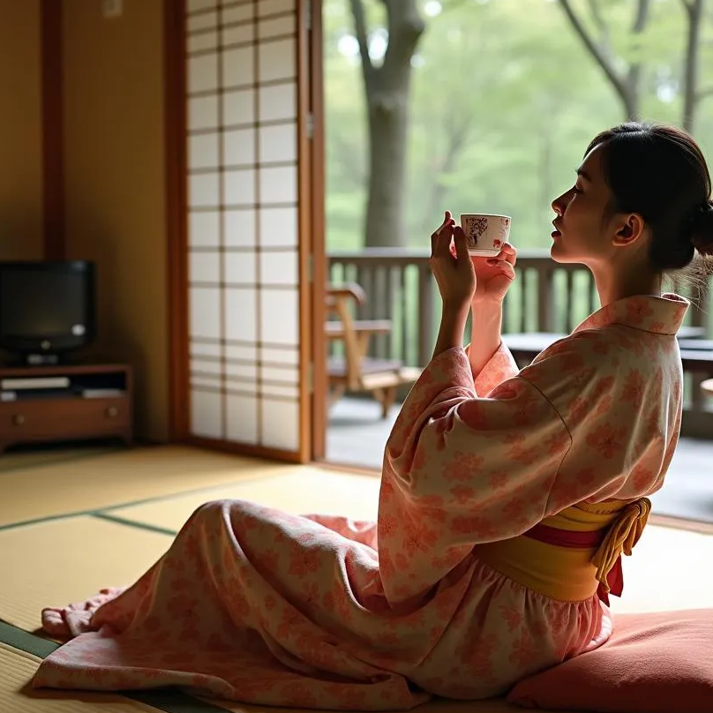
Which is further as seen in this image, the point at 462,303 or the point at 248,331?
the point at 248,331

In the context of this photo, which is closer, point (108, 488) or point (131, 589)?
point (131, 589)

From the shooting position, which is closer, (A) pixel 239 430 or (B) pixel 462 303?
(B) pixel 462 303

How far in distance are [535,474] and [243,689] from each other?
687 mm

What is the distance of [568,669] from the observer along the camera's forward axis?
2.05 meters

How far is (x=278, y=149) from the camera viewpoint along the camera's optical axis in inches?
197

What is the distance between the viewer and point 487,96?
12.8 m

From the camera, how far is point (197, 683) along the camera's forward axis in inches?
82.3

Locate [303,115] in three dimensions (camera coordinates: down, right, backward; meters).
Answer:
(-1.03, -0.22, -4.80)

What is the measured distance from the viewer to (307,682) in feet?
6.77

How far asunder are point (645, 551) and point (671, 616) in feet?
3.27

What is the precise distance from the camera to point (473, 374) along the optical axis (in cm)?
226

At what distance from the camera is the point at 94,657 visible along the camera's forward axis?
2217 mm

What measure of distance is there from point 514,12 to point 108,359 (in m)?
8.01

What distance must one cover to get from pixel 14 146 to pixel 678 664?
473 centimetres

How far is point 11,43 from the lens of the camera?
227 inches

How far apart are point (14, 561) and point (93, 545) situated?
0.84 ft

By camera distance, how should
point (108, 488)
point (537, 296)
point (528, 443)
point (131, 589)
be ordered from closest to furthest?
point (528, 443)
point (131, 589)
point (108, 488)
point (537, 296)

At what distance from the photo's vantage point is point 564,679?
204 centimetres

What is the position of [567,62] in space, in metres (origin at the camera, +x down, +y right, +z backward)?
(-3.20, 2.30, -12.14)

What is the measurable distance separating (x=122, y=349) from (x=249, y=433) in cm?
95

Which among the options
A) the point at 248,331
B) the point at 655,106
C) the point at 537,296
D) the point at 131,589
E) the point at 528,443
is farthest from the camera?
the point at 655,106

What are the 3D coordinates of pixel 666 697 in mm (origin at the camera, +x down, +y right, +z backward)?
(592, 538, -1954)
